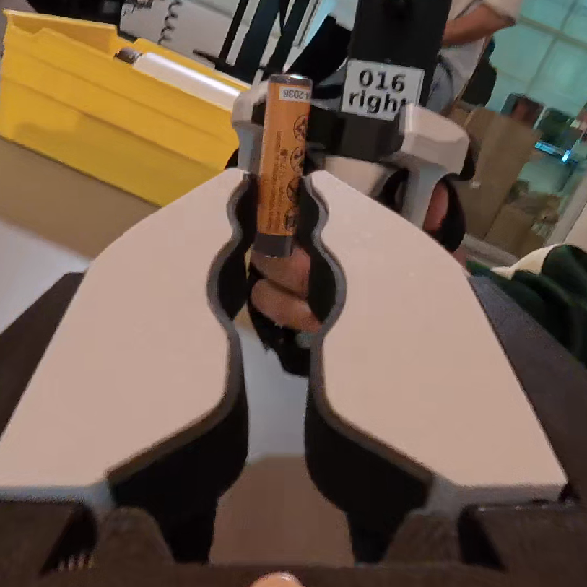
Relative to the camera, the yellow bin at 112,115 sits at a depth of 45.3 centimeters.
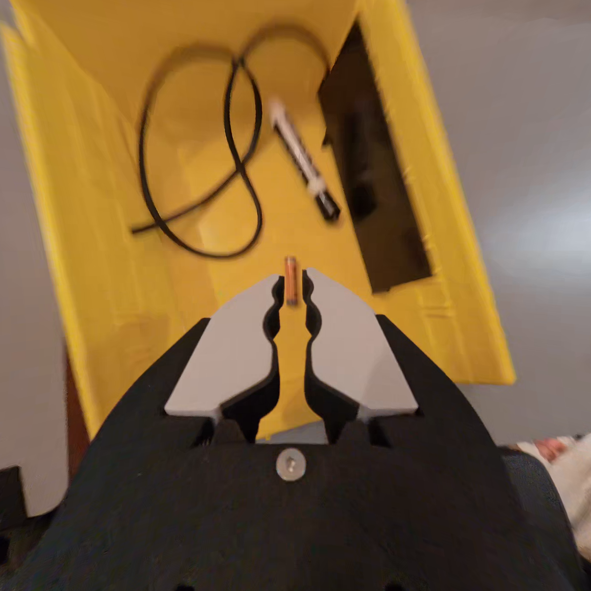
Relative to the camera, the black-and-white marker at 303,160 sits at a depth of 22.0 centimeters.
